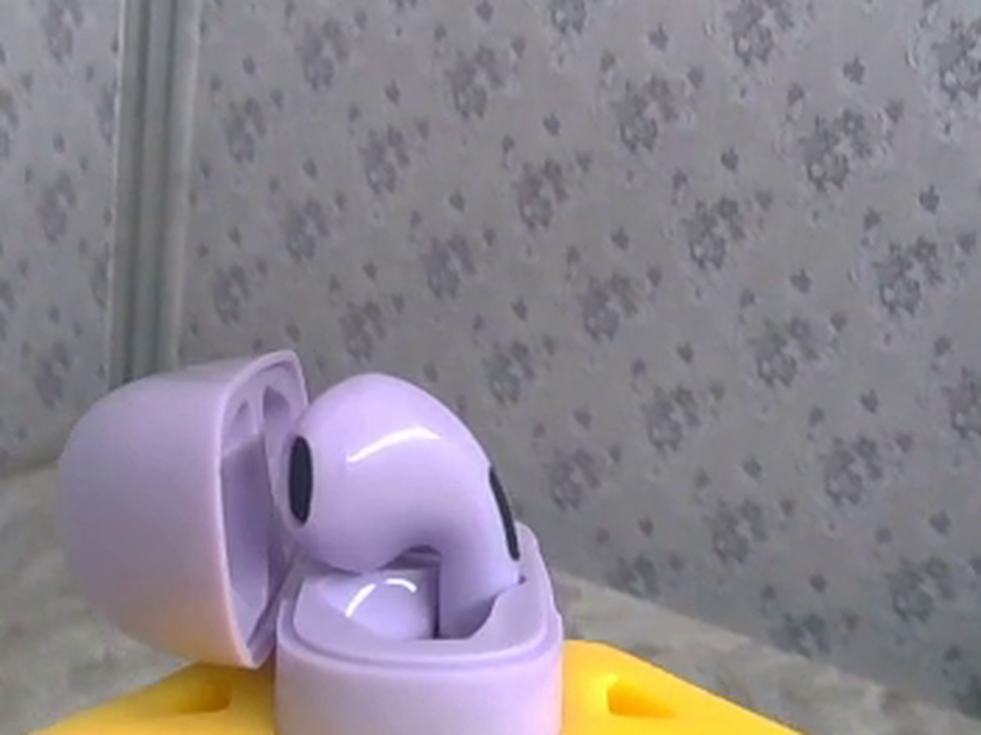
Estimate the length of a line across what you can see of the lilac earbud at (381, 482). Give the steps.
Physical size ≈ 1.9 cm
Edges: (296, 430), (518, 566)
Size in pixels = √((518 - 296)² + (566 - 430)²) = 260 px
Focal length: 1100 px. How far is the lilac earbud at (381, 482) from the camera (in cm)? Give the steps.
Distance from the camera = focal length × physical size / size in pixels = 1100 × 1.9 / 260 = 8.0 cm
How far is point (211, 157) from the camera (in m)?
0.838
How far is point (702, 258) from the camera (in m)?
0.698
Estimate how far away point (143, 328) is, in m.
0.881
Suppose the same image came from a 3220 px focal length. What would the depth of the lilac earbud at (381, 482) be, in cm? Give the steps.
Distance from the camera = focal length × physical size / size in pixels = 3220 × 1.9 / 260 = 23.5 cm
